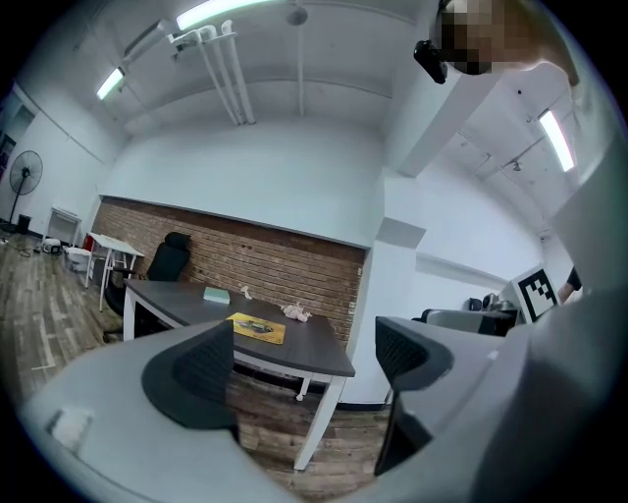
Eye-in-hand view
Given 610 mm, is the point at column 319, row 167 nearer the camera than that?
No
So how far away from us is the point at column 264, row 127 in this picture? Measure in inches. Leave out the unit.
61.2
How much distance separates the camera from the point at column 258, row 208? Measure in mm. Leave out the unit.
1286
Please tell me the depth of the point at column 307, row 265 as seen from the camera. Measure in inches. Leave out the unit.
52.1
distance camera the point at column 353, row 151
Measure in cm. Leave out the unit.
148.7
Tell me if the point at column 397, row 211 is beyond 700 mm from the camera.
Yes
